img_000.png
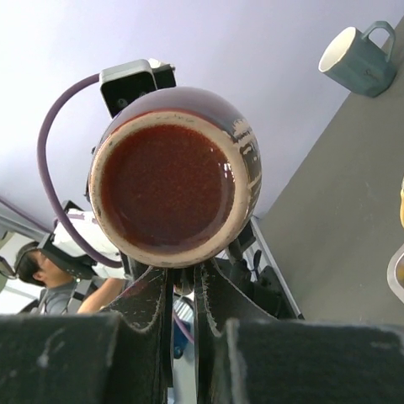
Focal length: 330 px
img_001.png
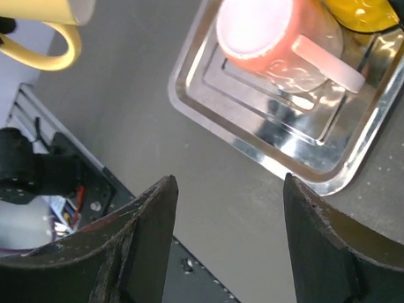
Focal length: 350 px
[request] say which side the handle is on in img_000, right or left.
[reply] right
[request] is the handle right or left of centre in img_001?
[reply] right
